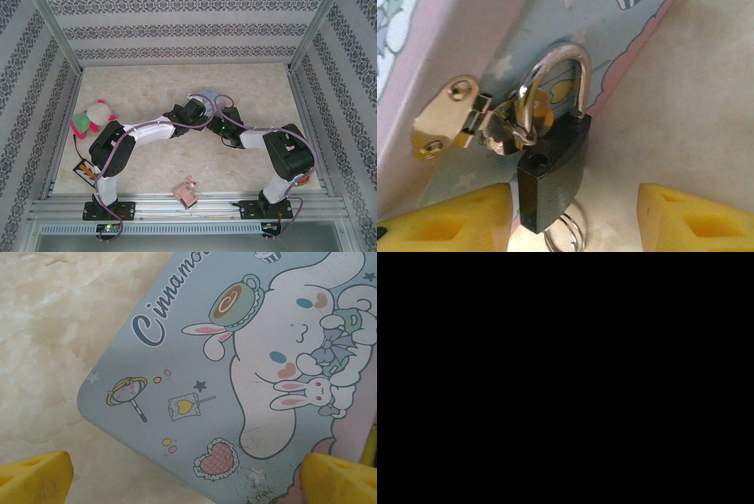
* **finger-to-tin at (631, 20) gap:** 6 centimeters
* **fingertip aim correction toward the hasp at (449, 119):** left 3 centimeters and up 4 centimeters
